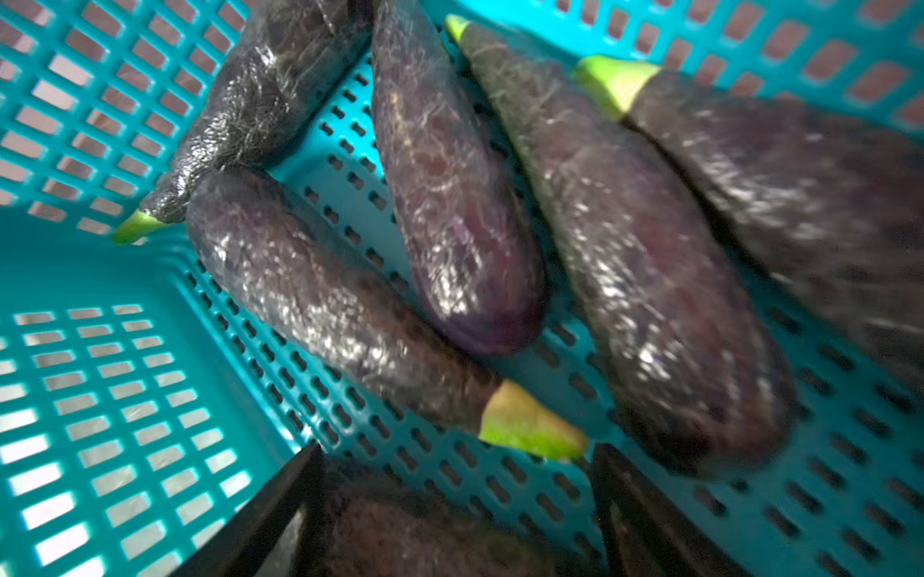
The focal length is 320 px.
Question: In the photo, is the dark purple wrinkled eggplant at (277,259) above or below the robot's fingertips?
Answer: Above

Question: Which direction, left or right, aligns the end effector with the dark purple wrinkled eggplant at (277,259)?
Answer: Left

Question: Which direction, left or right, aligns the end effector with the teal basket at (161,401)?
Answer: Left

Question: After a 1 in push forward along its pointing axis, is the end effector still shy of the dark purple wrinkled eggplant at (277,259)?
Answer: Yep

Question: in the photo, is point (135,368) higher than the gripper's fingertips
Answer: Yep

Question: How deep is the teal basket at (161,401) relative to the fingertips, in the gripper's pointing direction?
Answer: 1.4 in

